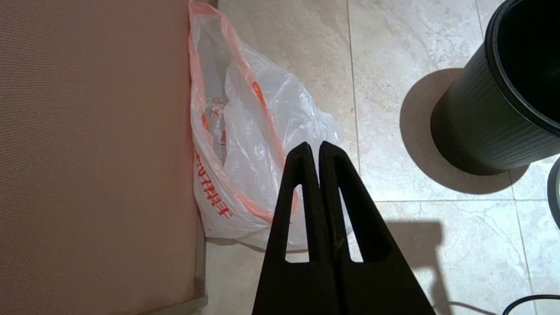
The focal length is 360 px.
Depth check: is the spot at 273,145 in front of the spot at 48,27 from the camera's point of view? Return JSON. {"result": false}
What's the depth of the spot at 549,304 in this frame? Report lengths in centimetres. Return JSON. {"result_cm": 65.2}
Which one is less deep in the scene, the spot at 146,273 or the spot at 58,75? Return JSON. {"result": "spot at 58,75"}
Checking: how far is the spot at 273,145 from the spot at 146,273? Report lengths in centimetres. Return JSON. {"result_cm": 27.8}
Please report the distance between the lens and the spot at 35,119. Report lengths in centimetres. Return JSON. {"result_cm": 21.5}
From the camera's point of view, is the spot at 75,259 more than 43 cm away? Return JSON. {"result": false}
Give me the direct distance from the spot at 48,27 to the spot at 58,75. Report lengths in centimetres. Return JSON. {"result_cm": 2.9}
